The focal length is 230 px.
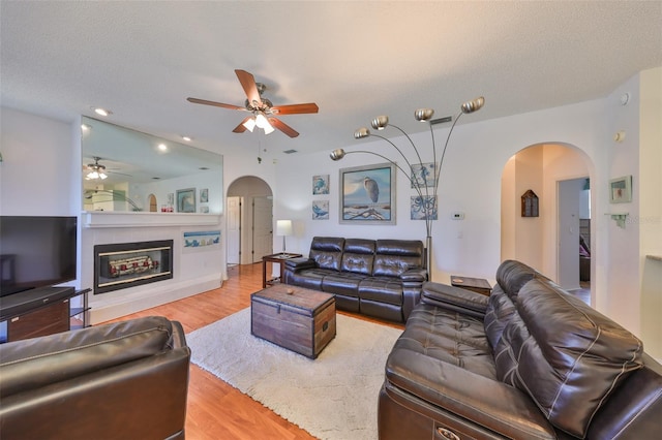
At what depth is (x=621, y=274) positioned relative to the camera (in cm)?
244

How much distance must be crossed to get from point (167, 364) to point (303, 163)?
170 inches

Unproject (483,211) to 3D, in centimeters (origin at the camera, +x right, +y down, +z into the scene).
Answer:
(217, -12, 331)

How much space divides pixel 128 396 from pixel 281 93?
8.36ft

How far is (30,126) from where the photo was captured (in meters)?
2.91

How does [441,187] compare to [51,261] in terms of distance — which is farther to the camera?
[441,187]

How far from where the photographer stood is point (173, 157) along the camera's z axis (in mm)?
4066

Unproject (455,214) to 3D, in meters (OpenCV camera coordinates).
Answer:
(1.85, -0.08, 3.46)

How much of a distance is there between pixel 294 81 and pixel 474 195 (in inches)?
112

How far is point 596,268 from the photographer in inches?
108

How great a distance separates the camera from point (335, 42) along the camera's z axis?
1.75 m

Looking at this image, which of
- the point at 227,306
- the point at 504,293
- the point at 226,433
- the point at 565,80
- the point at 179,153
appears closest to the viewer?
the point at 226,433

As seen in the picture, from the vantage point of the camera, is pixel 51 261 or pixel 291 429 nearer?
pixel 291 429

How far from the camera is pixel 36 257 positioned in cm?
231

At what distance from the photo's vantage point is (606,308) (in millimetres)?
2652

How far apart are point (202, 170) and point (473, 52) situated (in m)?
4.55

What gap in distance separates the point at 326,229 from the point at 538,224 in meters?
3.86

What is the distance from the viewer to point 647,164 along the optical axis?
2.20 metres

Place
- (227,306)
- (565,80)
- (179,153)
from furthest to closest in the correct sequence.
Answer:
(179,153) → (227,306) → (565,80)

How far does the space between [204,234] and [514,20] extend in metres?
4.88

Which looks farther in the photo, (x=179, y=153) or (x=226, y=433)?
(x=179, y=153)

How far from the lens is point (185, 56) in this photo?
1884 mm

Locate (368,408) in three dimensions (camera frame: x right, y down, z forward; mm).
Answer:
(261, 1303, 1606)
